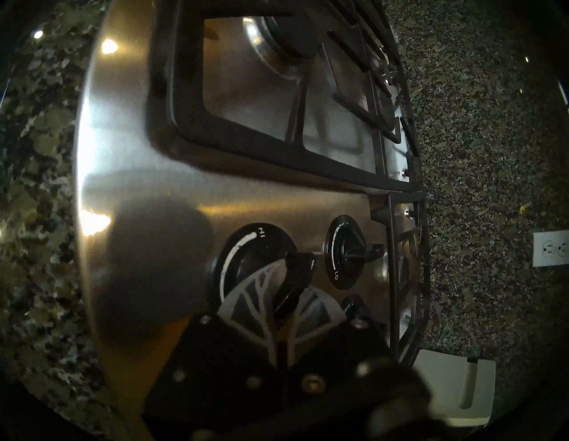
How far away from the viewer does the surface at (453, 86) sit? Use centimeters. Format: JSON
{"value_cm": 39.5}

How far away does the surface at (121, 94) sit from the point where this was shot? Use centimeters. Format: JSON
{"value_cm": 8.0}

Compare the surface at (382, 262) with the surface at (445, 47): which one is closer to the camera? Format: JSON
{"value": "surface at (382, 262)"}

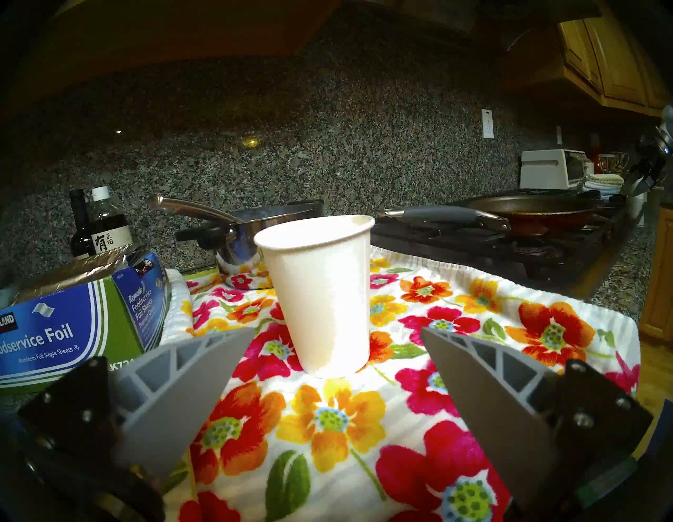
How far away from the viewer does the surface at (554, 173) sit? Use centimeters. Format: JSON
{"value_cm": 93.2}

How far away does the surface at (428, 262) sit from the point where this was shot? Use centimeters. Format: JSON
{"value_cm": 35.5}

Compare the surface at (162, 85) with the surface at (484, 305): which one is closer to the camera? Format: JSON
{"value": "surface at (484, 305)"}

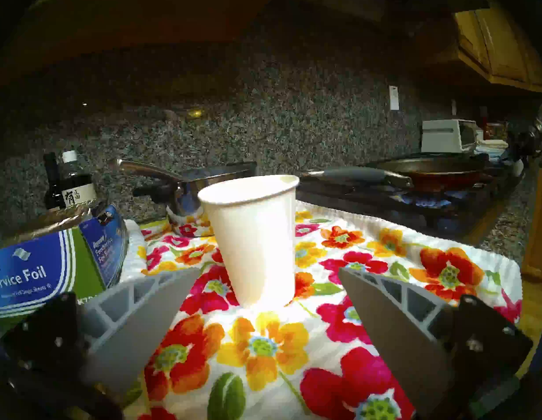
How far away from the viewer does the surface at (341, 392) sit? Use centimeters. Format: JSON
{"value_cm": 10.7}

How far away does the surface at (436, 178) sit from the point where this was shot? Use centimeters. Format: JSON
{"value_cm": 32.4}

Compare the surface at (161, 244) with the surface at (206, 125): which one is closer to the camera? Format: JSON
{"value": "surface at (161, 244)"}

